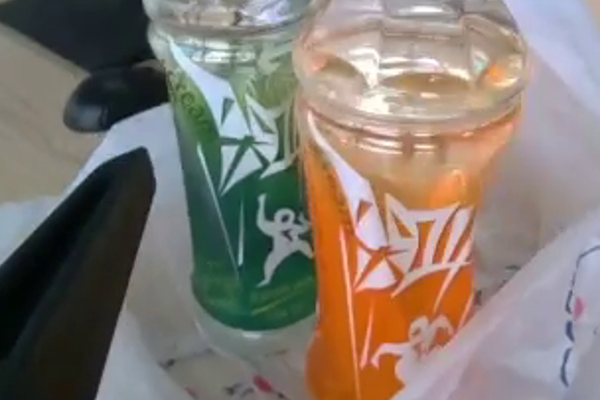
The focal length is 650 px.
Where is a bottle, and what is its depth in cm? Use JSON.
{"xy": [409, 56], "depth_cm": 15.8}
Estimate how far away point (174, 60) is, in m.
0.219
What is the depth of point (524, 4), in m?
0.309
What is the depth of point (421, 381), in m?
0.202
